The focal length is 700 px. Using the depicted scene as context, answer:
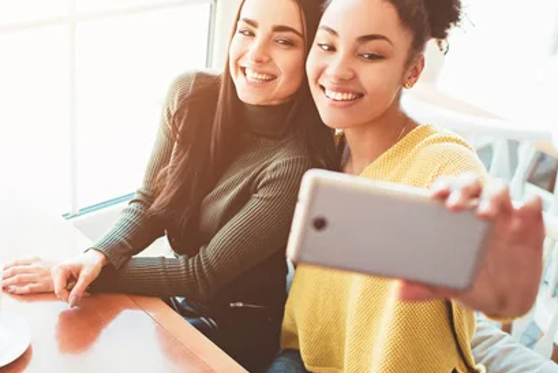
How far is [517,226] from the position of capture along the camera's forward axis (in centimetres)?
74

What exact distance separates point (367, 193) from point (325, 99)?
1.75 feet

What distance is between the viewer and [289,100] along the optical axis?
1265 mm

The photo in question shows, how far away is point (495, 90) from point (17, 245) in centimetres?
198

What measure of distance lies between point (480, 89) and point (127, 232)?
70.1 inches

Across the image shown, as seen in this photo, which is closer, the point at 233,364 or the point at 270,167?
the point at 233,364

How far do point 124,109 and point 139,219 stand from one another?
65 cm

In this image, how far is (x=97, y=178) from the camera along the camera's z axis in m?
1.94

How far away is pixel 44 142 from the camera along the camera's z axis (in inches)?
70.1

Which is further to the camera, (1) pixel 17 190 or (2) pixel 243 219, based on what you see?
(1) pixel 17 190

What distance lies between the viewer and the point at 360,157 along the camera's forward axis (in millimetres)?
1218

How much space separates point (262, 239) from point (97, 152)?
0.87 meters

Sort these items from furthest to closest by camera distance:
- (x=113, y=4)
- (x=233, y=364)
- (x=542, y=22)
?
(x=542, y=22)
(x=113, y=4)
(x=233, y=364)

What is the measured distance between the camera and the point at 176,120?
1.37 m

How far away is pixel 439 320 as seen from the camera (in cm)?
109

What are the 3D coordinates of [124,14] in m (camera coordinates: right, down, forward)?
(-0.38, -0.43, 1.73)

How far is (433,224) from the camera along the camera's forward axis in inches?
24.7

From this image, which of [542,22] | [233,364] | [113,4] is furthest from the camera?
[542,22]

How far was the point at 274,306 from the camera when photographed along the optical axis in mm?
1352

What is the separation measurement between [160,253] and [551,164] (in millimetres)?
2066

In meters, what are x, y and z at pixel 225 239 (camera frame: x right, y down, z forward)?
(-0.09, 0.09, 1.21)

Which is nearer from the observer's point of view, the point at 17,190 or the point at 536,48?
the point at 17,190

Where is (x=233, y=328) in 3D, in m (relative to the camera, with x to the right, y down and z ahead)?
(-0.09, 0.27, 1.33)
